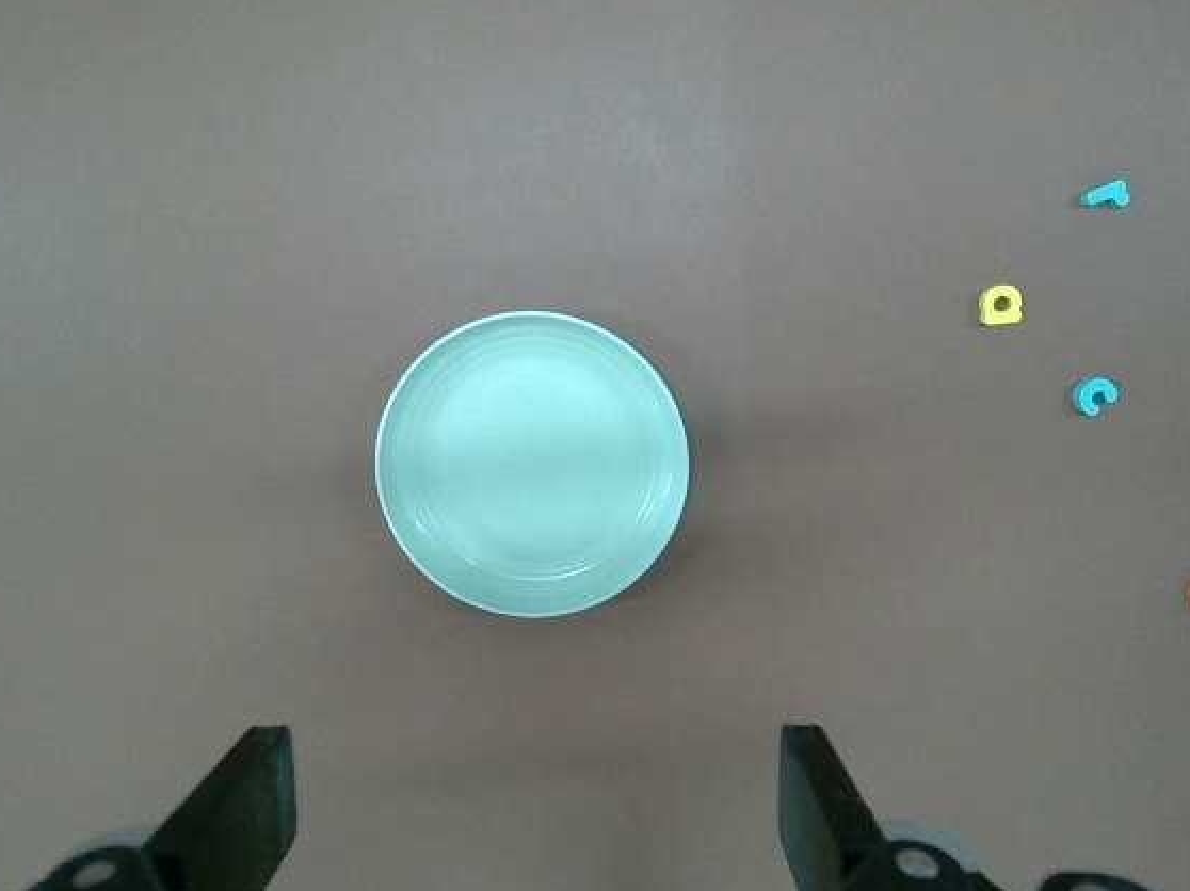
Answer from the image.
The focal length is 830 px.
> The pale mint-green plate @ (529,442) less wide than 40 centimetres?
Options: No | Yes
Yes
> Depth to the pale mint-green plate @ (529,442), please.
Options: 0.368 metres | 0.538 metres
0.538 metres
